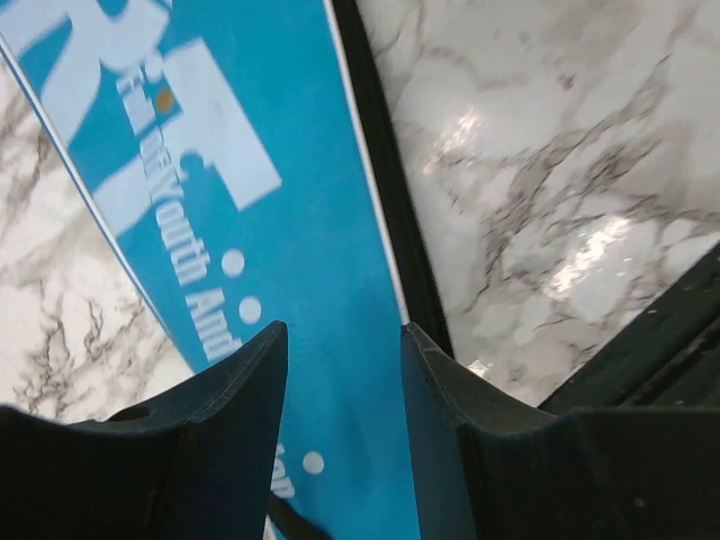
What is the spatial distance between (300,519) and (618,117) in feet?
0.872

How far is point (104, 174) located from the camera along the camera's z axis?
24.4cm

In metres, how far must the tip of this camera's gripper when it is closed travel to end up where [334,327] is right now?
0.081

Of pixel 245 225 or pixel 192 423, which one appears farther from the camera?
pixel 245 225

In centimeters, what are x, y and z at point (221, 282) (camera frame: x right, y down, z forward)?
(-7.6, 0.4, 23.6)

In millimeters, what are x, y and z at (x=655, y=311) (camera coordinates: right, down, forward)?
(146, 18, 218)

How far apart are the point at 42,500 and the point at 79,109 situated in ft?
0.875

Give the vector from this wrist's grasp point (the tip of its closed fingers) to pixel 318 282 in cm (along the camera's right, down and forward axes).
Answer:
(-1.6, -1.5, 7.9)

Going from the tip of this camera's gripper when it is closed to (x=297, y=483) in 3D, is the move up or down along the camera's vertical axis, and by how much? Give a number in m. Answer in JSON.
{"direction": "down", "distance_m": 0.093}

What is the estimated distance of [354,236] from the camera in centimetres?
22.5

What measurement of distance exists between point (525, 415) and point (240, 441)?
5.3cm

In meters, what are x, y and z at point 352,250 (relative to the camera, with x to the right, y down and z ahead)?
(-0.005, -0.013, 0.226)

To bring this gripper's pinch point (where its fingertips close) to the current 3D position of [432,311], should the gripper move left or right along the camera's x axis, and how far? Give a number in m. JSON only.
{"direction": "right", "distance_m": 0.043}

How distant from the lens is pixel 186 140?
233mm

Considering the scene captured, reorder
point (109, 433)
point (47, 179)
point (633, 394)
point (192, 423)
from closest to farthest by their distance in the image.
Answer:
point (109, 433) < point (192, 423) < point (633, 394) < point (47, 179)

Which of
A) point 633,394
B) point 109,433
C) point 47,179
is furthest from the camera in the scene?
point 47,179

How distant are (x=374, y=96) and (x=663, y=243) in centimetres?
16.4

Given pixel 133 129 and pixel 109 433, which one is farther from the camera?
pixel 133 129

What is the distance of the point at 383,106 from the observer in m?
0.231

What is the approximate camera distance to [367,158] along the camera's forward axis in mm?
224

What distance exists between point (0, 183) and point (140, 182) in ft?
0.341

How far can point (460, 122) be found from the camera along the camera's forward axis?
9.02 inches

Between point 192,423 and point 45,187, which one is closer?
point 192,423

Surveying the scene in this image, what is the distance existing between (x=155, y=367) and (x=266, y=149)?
0.466 ft

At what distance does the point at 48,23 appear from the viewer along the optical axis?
0.792 feet

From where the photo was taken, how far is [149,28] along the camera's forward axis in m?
0.231

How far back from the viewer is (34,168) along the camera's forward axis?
0.865ft
